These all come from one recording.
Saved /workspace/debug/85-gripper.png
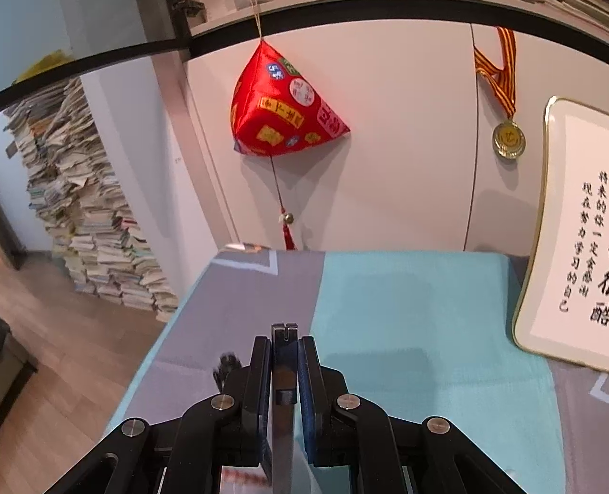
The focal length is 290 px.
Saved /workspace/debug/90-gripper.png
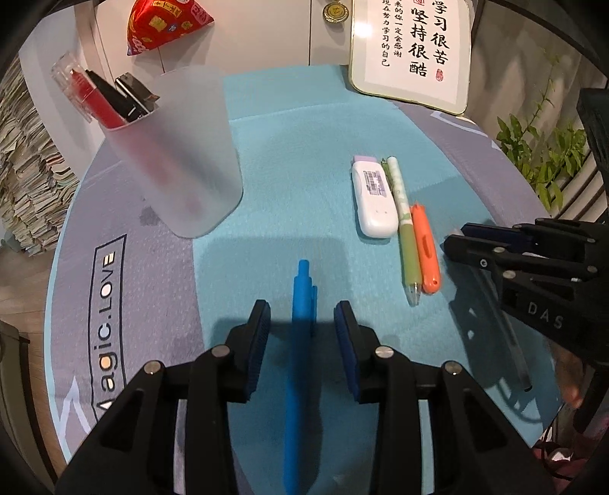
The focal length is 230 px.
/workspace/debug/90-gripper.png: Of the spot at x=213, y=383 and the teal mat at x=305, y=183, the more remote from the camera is the teal mat at x=305, y=183.
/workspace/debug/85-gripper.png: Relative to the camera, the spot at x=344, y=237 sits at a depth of 24.2 in.
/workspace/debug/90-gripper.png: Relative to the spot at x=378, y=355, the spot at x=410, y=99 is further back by 7.4 in.
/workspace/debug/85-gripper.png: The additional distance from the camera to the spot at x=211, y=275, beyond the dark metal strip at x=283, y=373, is 11.0 in.
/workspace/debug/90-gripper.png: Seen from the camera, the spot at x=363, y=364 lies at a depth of 2.7 in.
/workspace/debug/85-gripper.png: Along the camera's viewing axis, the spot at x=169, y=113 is 18.5 in out.
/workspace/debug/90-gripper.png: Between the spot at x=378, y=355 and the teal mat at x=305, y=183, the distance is 5.3 in.
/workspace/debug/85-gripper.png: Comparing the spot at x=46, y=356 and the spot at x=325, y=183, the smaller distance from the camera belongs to the spot at x=325, y=183.
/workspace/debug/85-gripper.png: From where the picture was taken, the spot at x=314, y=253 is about 15.4 in away.
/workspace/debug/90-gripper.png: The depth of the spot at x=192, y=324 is 4.7 in.
